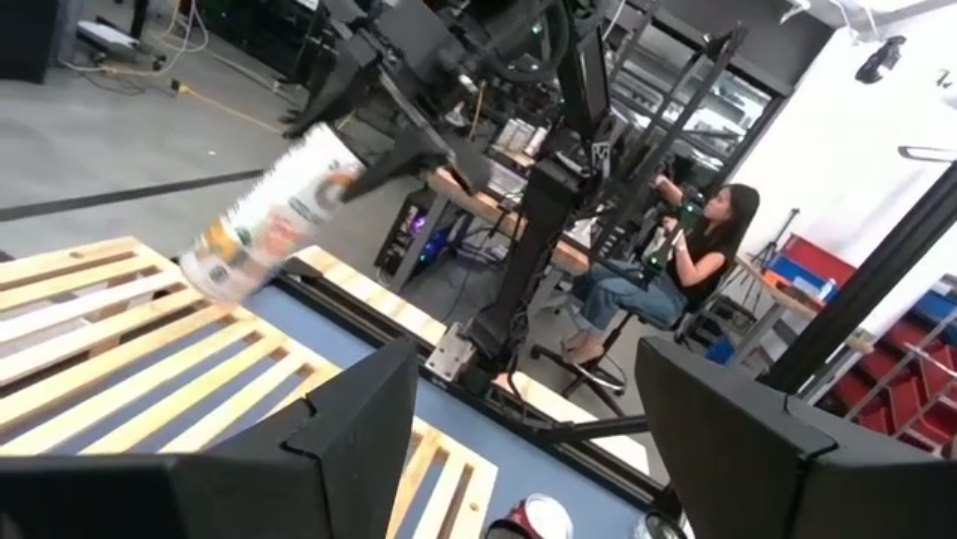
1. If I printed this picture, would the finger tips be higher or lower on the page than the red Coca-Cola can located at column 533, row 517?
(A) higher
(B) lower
A
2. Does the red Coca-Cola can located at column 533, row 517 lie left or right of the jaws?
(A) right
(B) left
A
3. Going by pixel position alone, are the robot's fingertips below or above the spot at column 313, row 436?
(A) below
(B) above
B
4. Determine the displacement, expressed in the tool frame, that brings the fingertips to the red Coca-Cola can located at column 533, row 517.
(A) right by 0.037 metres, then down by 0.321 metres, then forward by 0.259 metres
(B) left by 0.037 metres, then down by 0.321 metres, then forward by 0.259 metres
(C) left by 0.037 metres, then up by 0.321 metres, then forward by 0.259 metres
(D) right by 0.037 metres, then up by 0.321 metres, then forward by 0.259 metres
A
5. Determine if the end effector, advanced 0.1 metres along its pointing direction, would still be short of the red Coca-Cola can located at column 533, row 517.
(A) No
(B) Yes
B
